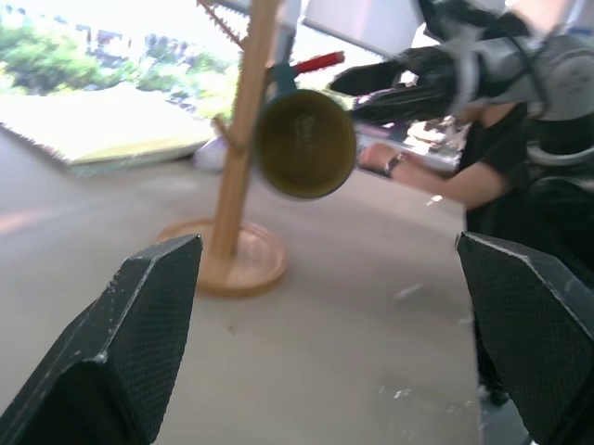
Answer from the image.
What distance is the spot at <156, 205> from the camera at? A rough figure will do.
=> about 17 in
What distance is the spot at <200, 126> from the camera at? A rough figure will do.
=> about 26 in
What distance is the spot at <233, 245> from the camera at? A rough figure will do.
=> about 13 in
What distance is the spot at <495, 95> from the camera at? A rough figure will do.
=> about 13 in
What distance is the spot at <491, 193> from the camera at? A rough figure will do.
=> about 32 in
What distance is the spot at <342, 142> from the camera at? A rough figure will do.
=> about 11 in
